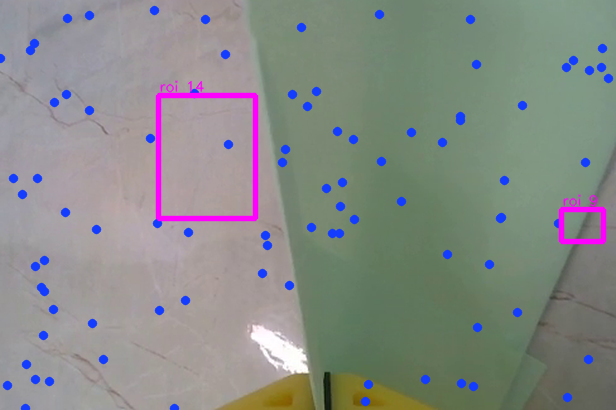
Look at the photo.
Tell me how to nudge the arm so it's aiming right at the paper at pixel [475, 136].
2.8 cm to the right, 4.5 cm up.

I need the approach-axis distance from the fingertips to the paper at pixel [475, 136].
2.2 cm.

